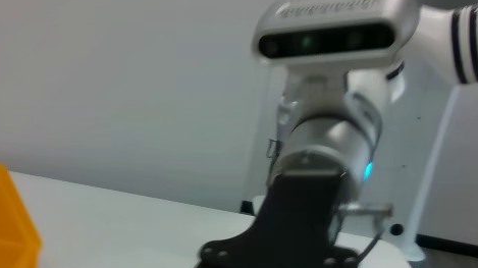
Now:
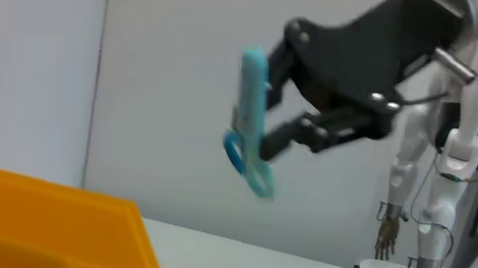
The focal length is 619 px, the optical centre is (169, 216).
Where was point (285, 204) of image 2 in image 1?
[170, 153]
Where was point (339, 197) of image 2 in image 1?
[222, 143]
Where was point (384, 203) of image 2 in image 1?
[273, 140]
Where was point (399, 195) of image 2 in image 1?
[285, 134]
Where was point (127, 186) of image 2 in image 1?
[6, 142]
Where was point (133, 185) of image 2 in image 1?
[11, 141]
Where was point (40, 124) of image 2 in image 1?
out of view
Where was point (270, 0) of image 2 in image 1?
out of view
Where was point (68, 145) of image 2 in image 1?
out of view
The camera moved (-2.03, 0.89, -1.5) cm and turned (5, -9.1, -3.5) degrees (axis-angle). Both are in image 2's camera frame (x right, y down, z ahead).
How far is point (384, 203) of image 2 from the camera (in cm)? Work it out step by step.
In image 1: (273, 140)
Lens distortion: small
Without the rotation = (273, 140) rotated by (-5, 9.1, 3.5) degrees = (380, 202)
Disparity in x = 380 − 384 = -4 px, too small to triangulate
Depth by eye ≈ 236.7 cm
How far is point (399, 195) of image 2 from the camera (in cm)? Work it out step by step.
In image 1: (285, 134)
Lens distortion: small
Without the rotation = (285, 134) rotated by (-5, 9.1, 3.5) degrees = (393, 197)
Disparity in x = 393 − 399 = -6 px, too small to triangulate
Depth by eye ≈ 232.7 cm
